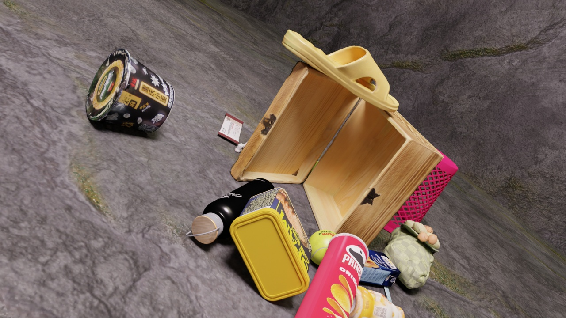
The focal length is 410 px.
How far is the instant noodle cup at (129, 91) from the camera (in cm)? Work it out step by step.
Edge pixels: (94, 77), (169, 114)
Actual span ≈ 15.5 cm
Apparent span = √((169 − 94)² + (114 − 77)²) = 84 px
Depth = focal length × actual span / apparent span = 410 × 15.5 / 84 = 75.7 cm
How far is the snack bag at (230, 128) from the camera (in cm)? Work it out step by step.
Edge pixels: (236, 117), (227, 139)
Actual span ≈ 5.9 cm
Apparent span = √((236 − 227)² + (139 − 117)²) = 24 px
Depth = focal length × actual span / apparent span = 410 × 5.9 / 24 = 100.8 cm
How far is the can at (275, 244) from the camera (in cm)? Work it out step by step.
Edge pixels: (252, 197), (298, 294)
Actual span ≈ 16.3 cm
Apparent span = √((298 − 252)² + (294 − 197)²) = 107 px
Depth = focal length × actual span / apparent span = 410 × 16.3 / 107 = 62.5 cm
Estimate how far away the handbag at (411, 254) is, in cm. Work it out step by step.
Edge pixels: (426, 225), (402, 283)
Actual span ≈ 14.0 cm
Apparent span = √((426 − 402)² + (283 − 225)²) = 63 px
Depth = focal length × actual span / apparent span = 410 × 14.0 / 63 = 91.1 cm
